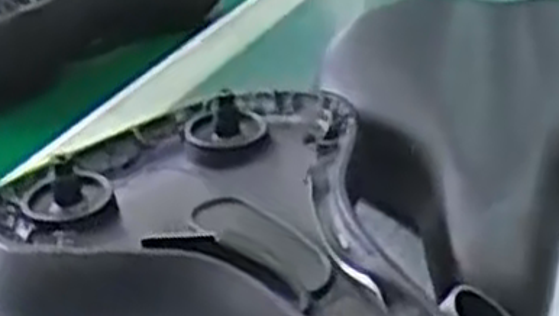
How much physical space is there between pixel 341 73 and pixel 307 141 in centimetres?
5.7

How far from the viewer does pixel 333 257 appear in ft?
1.502

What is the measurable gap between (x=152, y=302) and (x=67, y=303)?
3.5 cm

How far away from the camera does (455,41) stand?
594 millimetres

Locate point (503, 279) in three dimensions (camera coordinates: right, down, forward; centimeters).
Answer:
(9.5, 5.1, 46.4)

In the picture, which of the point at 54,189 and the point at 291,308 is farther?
the point at 54,189

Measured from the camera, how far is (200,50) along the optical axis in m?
0.726

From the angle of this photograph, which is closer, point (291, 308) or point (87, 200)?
point (291, 308)

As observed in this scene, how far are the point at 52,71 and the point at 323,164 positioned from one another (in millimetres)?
339

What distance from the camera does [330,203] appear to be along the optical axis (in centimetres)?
47.3

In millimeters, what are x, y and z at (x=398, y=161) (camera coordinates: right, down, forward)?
(60, 2, 553)

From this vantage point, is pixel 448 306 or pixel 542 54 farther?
pixel 542 54

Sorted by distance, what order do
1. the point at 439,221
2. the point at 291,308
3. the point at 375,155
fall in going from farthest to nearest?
the point at 375,155, the point at 439,221, the point at 291,308

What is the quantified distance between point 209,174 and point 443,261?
122mm

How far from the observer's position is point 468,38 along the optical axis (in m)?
0.596

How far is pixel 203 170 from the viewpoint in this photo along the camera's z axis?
1.748ft

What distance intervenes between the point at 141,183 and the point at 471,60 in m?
0.188

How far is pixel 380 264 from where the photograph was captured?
0.445 metres

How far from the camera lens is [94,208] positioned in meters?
0.491

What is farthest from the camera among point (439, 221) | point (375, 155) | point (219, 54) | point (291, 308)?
point (219, 54)

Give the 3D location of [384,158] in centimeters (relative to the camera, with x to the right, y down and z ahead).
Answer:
(5.4, 0.0, 56.0)

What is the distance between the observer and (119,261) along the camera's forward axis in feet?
1.443
